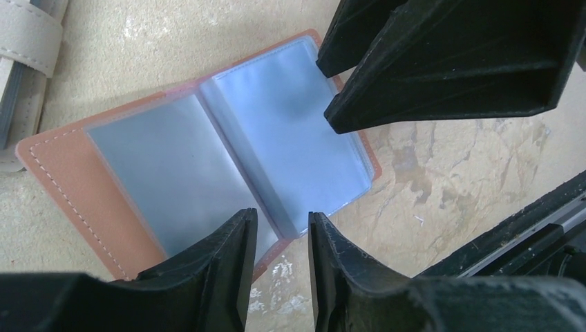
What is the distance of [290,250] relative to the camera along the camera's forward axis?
0.18 m

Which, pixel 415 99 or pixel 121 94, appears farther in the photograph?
pixel 121 94

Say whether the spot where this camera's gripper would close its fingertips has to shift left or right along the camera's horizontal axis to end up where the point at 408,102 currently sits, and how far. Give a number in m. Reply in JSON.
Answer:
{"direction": "right", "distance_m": 0.052}

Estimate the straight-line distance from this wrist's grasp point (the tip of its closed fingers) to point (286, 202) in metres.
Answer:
0.01

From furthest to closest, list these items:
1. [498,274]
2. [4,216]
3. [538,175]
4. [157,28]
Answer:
[538,175] → [498,274] → [157,28] → [4,216]

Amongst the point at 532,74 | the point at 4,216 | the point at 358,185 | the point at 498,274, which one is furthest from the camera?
the point at 498,274

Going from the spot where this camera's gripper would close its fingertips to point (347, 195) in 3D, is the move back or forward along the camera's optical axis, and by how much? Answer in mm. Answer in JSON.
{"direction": "forward", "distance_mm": 25}

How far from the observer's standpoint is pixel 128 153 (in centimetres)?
12.0

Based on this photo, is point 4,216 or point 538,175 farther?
point 538,175

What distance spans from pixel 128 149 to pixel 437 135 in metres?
0.21

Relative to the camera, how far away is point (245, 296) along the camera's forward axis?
0.13 metres

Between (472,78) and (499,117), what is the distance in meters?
0.02

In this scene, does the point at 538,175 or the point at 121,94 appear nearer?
the point at 121,94

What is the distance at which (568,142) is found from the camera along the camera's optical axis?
320mm

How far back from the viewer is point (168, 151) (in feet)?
0.43

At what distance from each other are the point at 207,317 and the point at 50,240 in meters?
0.10

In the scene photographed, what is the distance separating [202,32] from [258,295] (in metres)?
0.15

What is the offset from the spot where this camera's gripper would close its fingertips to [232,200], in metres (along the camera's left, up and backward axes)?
(0.025, 0.008, -0.001)

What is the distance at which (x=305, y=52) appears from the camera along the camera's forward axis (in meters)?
0.16

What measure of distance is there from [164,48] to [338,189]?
118 mm

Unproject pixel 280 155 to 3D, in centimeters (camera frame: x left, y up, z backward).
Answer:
(0.9, 0.6, -15.6)

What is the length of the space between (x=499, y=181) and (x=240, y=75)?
0.826ft

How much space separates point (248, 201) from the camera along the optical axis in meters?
0.15

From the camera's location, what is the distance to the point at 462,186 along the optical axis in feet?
0.81

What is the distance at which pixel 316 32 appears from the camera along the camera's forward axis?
0.18m

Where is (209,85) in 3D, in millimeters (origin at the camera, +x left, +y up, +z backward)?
(43, 40, -146)

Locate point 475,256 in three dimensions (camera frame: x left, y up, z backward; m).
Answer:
(-0.157, -0.079, -0.260)
